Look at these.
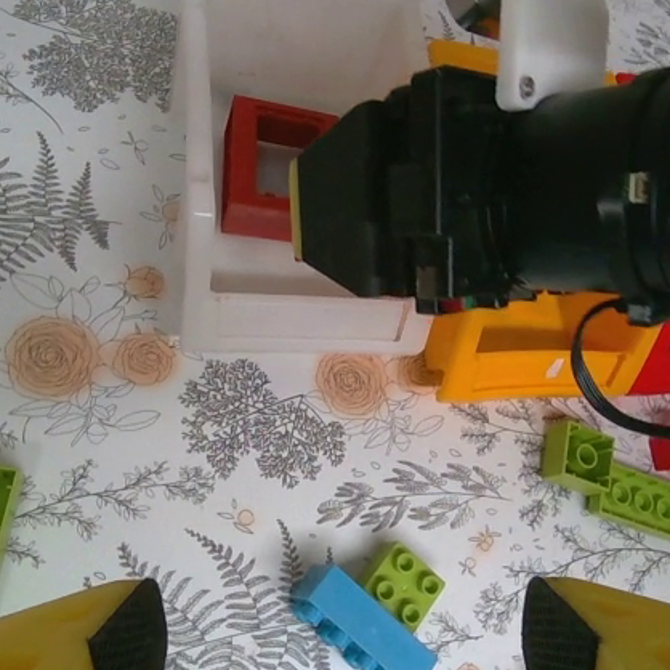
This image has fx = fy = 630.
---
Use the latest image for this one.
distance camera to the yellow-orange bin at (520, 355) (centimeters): 31.7
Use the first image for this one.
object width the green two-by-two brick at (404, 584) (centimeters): 3.4
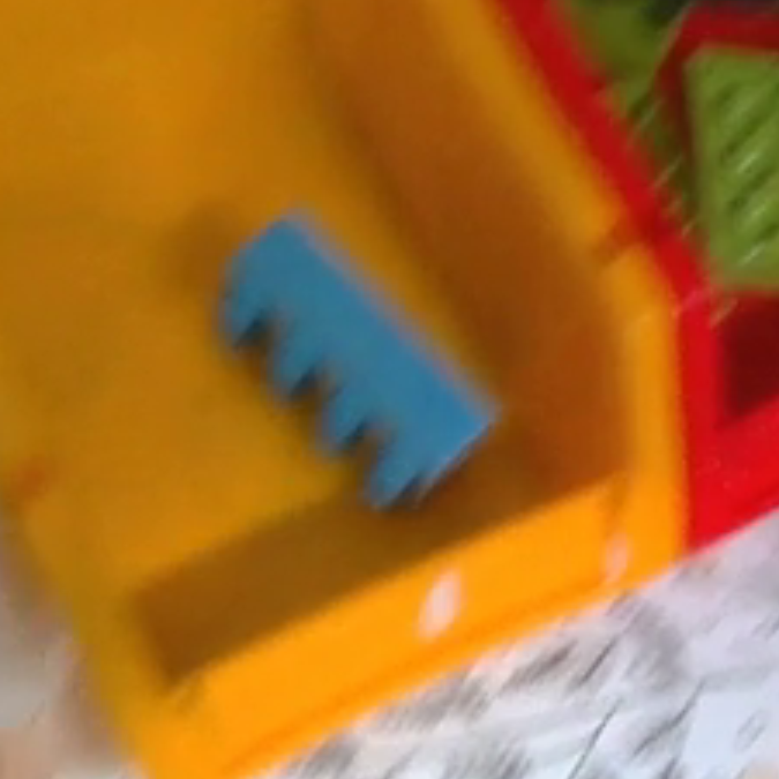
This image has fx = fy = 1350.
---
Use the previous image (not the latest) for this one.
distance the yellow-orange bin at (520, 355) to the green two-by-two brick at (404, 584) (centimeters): 12.7
